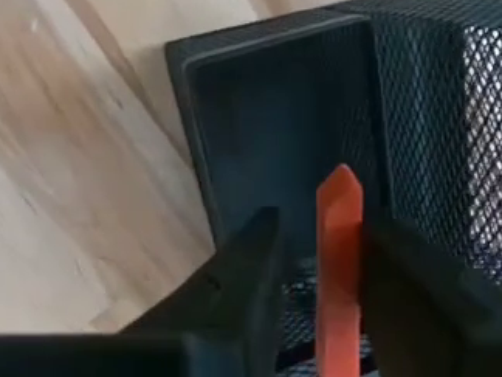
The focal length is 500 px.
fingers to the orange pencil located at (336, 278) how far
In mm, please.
17
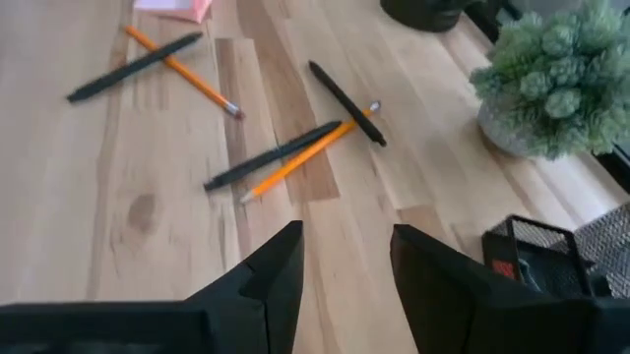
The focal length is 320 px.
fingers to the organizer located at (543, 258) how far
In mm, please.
233
